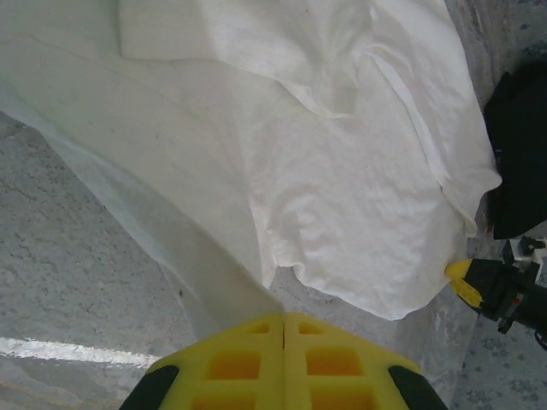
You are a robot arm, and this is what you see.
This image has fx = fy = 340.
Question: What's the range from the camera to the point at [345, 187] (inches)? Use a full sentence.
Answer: The camera is separated from the point at [345, 187] by 11.7 in.

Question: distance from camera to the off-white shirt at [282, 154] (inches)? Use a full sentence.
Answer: The camera is separated from the off-white shirt at [282, 154] by 9.4 in.

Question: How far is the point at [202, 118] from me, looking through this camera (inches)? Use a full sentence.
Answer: The depth of the point at [202, 118] is 7.6 in.

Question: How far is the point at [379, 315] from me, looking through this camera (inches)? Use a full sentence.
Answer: Measured from the camera, the point at [379, 315] is 15.1 in away.

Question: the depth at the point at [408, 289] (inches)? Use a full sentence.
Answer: The range from the camera to the point at [408, 289] is 16.8 in.

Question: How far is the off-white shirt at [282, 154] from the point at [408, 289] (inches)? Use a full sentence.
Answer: The off-white shirt at [282, 154] and the point at [408, 289] are 11.3 in apart.

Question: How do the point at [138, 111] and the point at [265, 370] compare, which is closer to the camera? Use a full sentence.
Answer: Between the point at [138, 111] and the point at [265, 370], the one closer to the camera is the point at [265, 370].

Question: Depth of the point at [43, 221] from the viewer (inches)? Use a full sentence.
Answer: The distance between the lens and the point at [43, 221] is 5.8 in.

